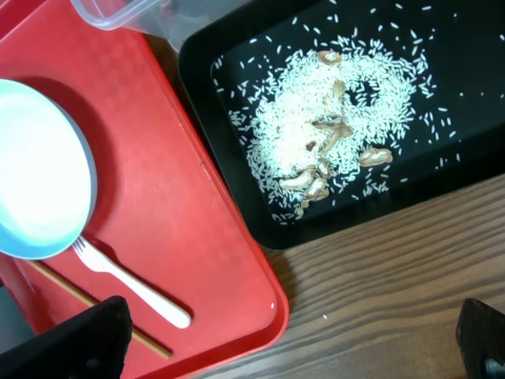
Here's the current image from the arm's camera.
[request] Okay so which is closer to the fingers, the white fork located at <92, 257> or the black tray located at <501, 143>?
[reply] Comparing distances from the fingertips to the white fork and to the black tray located at <501, 143>, the shorter one belongs to the black tray.
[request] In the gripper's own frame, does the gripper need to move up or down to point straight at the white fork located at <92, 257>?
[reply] For pointing at the white fork located at <92, 257>, the required vertical shift in the end effector's frame is down.
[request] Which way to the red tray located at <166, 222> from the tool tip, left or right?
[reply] To reach the red tray located at <166, 222>, the hand has to go left.
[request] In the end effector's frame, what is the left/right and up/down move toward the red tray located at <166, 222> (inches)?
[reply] Aligning the claw with the red tray located at <166, 222> in the gripper's frame takes 5.1 inches left and 4.1 inches down.
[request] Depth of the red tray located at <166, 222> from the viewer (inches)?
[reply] The estimated depth of the red tray located at <166, 222> from the camera is 13.6 inches.
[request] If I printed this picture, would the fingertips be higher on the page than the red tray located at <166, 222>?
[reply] No.
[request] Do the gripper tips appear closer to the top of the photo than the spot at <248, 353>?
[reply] Yes.
